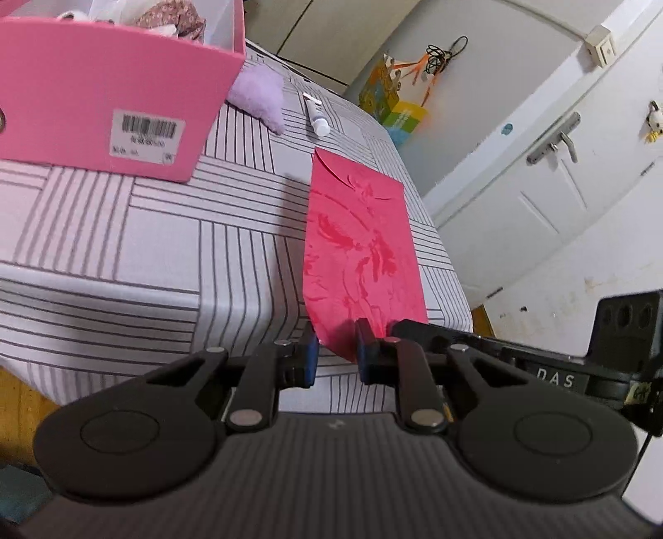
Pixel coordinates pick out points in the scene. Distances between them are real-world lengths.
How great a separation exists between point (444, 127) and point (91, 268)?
857 mm

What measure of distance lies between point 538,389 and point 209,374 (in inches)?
3.57

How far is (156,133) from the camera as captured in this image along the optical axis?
16.3 centimetres

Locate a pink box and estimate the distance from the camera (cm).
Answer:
(103,95), 12.4 cm

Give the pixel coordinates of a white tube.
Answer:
[316,116]

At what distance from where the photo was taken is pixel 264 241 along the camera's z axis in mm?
234

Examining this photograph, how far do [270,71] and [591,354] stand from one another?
0.456m

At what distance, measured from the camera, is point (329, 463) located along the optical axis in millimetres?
45

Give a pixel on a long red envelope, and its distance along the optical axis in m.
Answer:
(360,245), 0.207 m

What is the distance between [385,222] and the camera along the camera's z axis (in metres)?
0.233

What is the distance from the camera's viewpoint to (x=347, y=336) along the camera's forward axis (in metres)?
0.163

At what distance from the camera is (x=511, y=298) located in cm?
145.2

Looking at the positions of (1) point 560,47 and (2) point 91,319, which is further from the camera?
(1) point 560,47

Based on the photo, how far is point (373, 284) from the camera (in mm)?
196

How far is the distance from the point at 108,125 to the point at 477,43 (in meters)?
0.956

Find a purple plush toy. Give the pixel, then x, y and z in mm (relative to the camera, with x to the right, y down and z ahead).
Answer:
(259,97), at (-84, -179, 308)

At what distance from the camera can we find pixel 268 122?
325mm

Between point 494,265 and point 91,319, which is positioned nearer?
point 91,319

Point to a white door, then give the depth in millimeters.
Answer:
[559,157], 734 millimeters

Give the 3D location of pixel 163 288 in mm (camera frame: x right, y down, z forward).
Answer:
(-102, 19, 165)

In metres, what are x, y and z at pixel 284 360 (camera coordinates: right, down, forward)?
(-0.017, 0.036, 0.102)
